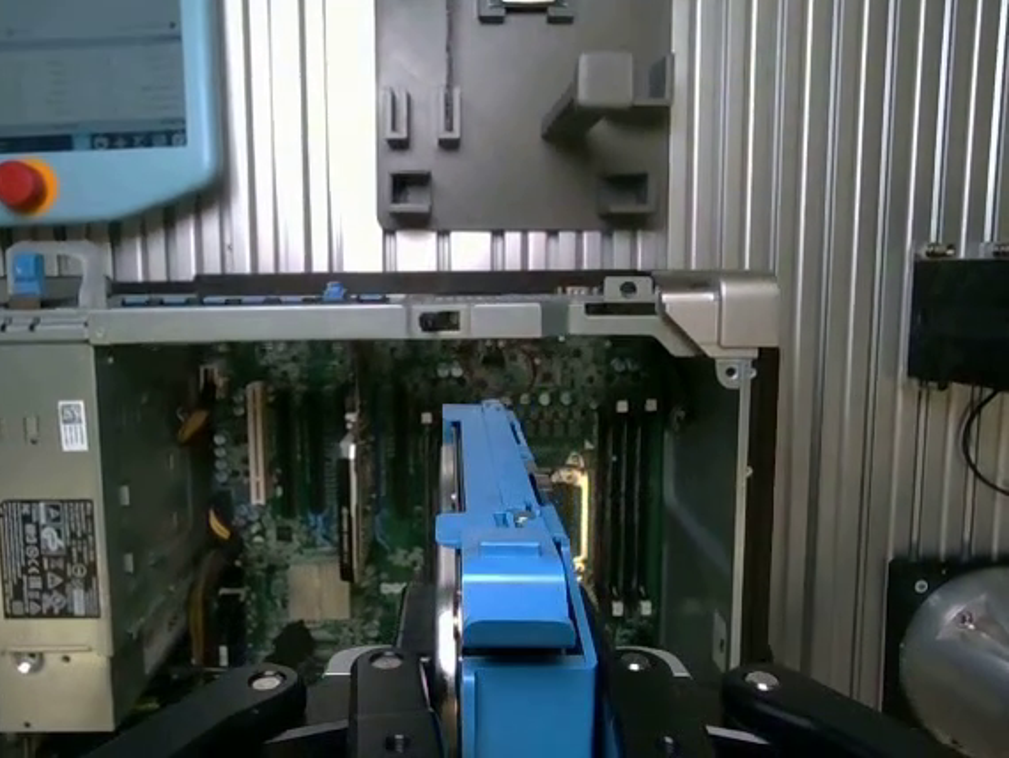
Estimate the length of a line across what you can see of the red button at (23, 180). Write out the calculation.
True size ~ 3.7 cm
Endpoints: (23, 160), (23, 215)
Size in pixels = 215 - 160 = 55 px
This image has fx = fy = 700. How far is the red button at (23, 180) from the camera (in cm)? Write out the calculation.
Distance from the camera = focal length * true size / size in pixels = 700 * 3.7 / 55 = 47.1 cm
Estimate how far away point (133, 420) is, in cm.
38.7
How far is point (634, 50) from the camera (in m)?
0.488
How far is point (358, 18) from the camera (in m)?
0.490
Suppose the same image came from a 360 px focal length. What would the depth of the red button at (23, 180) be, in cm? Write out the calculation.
Distance from the camera = focal length * true size / size in pixels = 360 * 3.7 / 55 = 24.2 cm
